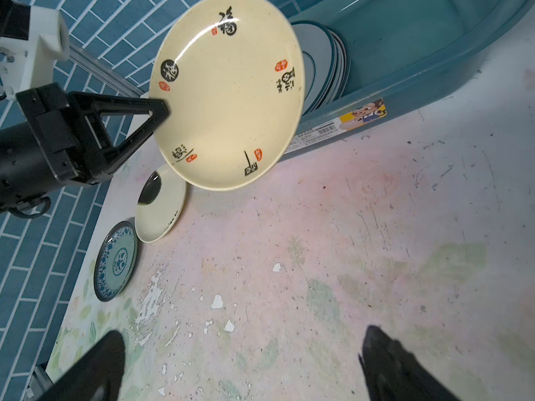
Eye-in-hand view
(1) If the gripper moves 0.09 m in the direction it points, is it still short of the pale yellow plate at (x=228, y=75), or not? Format: JSON
Solution: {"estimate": true}
(2) How far do the fingertips need to slide left or right to match up with the translucent teal plastic bin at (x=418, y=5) (meters)? Roughly is fine. Format: JSON Use signs: + is right.
Solution: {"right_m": 0.22}
(3) In this wrist-cam shot, should you move up or down to point straight at the pale yellow plate at (x=228, y=75)? Format: JSON
Solution: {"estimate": "up"}
(4) Is the label sticker at (x=355, y=122) at a distance of less than 0.5 m from the tips of the gripper fingers? Format: JSON
Solution: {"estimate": true}
(5) Up or down, in the image from the gripper's camera, to point the fingers at the translucent teal plastic bin? Format: JSON
Solution: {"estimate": "up"}
